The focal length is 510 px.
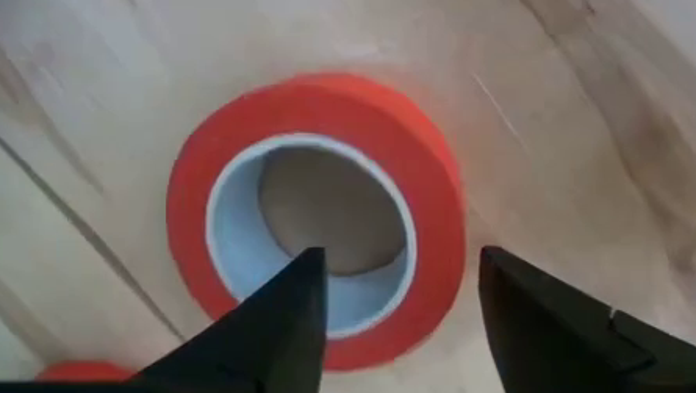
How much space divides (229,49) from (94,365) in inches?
3.97

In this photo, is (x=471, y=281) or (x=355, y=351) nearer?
(x=355, y=351)

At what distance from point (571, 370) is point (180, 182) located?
0.238 ft

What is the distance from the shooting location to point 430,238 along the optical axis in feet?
0.283

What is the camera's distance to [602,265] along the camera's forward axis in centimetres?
11.2

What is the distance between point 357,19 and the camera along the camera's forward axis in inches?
4.26

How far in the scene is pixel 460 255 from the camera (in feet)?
0.286

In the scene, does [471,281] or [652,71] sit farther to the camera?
[471,281]

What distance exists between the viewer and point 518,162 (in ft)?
0.360

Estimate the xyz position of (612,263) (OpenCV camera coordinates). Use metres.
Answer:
(0.060, 0.015, 0.112)

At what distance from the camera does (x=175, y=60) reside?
0.391 ft

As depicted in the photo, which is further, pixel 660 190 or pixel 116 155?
pixel 116 155

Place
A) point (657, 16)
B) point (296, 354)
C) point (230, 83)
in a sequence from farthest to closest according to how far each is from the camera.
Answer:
1. point (230, 83)
2. point (657, 16)
3. point (296, 354)

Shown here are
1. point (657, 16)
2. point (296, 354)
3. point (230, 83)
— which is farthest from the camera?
point (230, 83)

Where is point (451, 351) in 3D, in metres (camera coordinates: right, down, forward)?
(0.026, 0.039, 0.126)

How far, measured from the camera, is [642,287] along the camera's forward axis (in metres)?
0.112

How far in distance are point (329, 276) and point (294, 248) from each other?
0.036ft

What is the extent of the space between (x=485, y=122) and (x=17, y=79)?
0.115 meters

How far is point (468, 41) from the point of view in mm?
105

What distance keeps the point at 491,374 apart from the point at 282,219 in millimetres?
65

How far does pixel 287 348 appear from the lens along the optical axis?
67 millimetres

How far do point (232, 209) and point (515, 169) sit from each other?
6.1 cm

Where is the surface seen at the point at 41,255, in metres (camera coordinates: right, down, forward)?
(-0.085, 0.016, 0.143)
